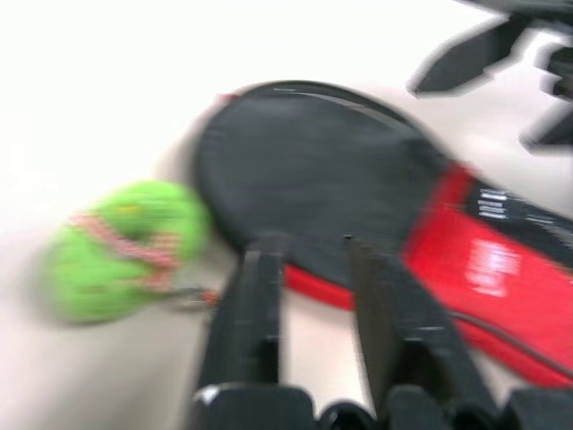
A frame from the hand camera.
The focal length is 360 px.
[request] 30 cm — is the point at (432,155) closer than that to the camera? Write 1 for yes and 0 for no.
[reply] 1
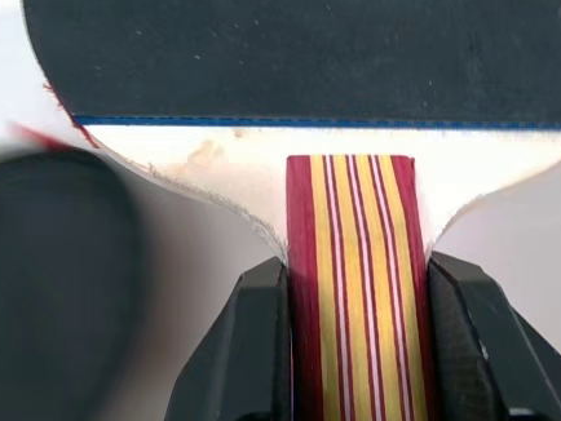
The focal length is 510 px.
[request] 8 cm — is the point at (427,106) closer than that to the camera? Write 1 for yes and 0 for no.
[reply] 0
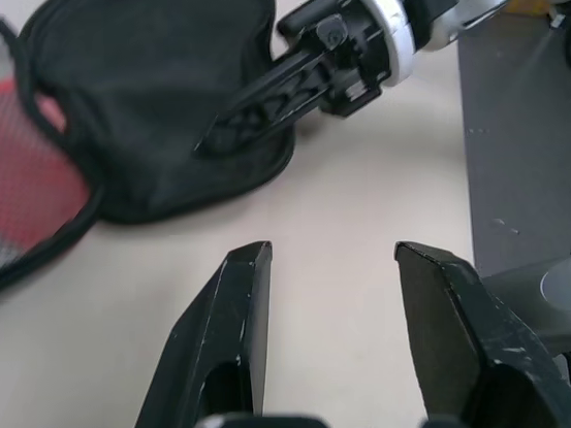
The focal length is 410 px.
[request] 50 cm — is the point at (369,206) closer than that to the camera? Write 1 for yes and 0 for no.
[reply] 1
